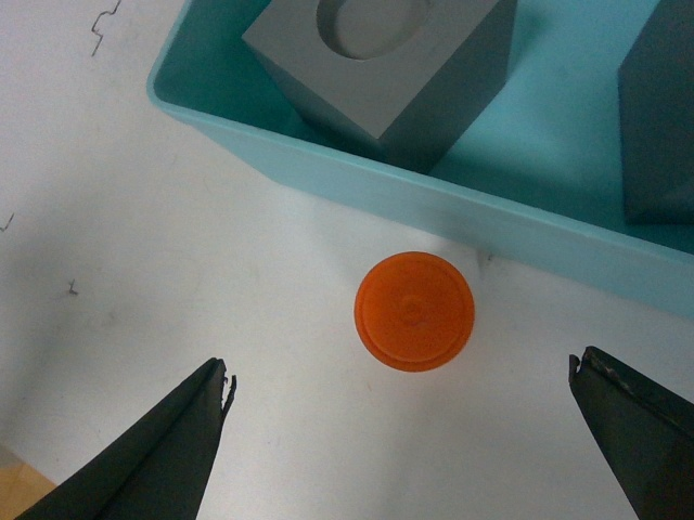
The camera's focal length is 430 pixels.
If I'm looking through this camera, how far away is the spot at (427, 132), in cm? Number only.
20.9

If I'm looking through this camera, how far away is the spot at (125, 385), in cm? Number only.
27.4

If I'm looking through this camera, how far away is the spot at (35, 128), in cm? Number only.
34.0

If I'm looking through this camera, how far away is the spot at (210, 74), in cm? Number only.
20.9

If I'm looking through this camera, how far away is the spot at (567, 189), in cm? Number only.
23.2

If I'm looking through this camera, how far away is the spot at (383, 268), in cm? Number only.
16.9

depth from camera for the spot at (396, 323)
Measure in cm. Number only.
16.4

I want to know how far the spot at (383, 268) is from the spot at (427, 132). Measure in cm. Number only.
8.1

